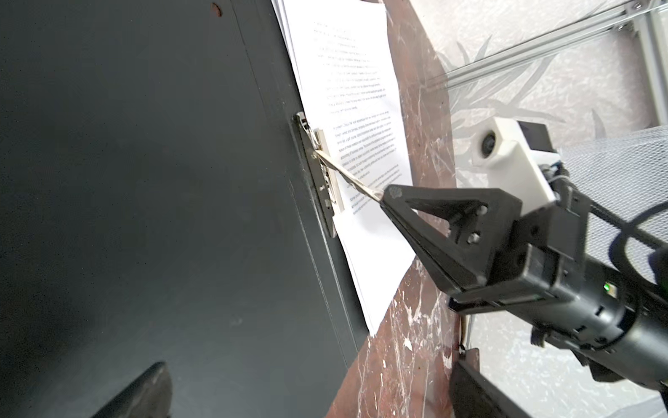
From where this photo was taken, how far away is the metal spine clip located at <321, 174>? 24.1 cm
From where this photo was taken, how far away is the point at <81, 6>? 11.0 cm
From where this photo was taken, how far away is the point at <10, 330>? 8.3 cm
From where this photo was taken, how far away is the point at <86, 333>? 10.0 cm
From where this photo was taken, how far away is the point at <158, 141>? 13.1 cm
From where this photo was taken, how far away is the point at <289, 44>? 22.1 cm
